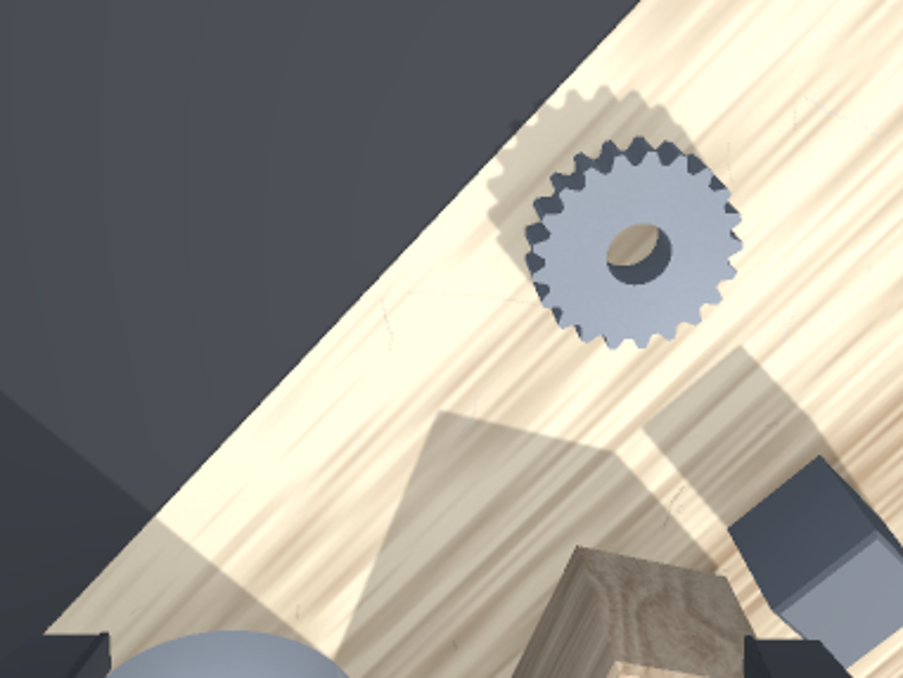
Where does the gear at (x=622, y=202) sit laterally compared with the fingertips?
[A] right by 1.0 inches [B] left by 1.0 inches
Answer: A
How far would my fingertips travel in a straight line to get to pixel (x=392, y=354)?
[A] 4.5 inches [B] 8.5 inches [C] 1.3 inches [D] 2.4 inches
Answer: D
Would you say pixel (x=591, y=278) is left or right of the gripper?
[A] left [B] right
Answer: B
